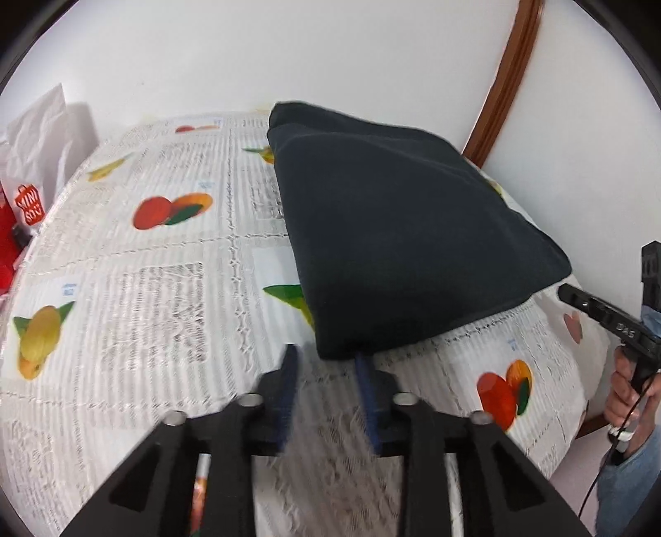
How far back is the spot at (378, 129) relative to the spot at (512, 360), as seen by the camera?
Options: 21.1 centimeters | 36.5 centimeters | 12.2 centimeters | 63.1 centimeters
12.2 centimeters
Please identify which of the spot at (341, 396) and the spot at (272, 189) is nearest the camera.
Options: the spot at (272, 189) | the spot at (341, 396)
the spot at (341, 396)
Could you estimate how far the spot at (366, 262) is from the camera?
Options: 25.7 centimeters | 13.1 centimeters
13.1 centimeters
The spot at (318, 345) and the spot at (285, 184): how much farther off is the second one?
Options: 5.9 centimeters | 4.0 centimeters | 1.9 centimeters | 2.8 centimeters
5.9 centimeters
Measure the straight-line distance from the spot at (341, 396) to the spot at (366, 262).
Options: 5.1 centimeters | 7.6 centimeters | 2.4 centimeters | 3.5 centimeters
7.6 centimeters
